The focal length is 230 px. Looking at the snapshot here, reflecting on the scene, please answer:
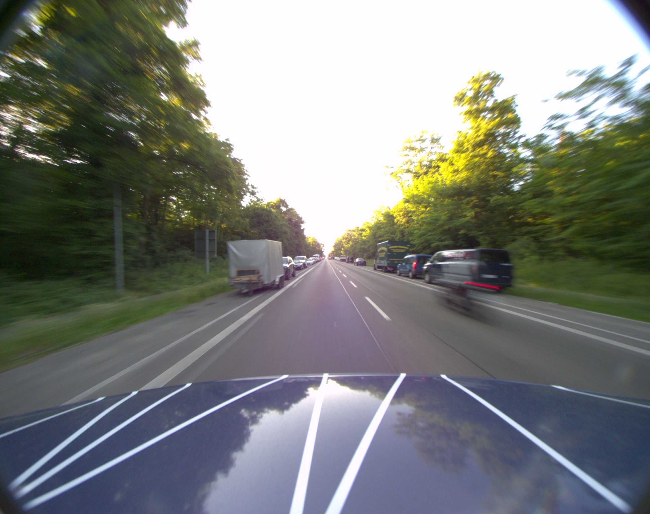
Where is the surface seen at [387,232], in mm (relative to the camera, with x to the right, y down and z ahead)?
(12249, -5480, 45953)

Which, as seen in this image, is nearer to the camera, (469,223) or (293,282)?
(293,282)

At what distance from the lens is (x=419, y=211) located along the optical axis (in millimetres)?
32017

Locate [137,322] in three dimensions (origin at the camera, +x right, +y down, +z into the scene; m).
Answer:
(-5.20, 1.73, 6.28)

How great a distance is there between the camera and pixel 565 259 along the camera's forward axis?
1465cm

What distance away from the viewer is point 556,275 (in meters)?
13.2

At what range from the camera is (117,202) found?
35.3 ft

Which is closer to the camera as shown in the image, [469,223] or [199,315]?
[199,315]

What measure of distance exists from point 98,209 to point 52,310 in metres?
4.62

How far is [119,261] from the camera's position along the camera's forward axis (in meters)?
10.8

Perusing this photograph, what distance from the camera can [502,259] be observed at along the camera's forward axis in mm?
9977

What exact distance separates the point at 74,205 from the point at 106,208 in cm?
95

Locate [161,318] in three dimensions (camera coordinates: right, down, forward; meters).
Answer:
(-4.99, 1.78, 6.92)

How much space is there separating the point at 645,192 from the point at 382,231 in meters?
38.2

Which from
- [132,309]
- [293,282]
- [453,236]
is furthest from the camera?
[453,236]

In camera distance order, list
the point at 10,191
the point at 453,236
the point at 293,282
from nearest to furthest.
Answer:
the point at 10,191 < the point at 293,282 < the point at 453,236

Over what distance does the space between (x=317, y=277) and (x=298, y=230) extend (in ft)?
161

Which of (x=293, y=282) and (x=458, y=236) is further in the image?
(x=458, y=236)

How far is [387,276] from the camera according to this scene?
64.3ft

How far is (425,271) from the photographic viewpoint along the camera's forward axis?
1354 centimetres

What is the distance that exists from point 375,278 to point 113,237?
15268 mm

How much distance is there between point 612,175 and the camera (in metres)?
11.4

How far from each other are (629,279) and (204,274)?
2409cm
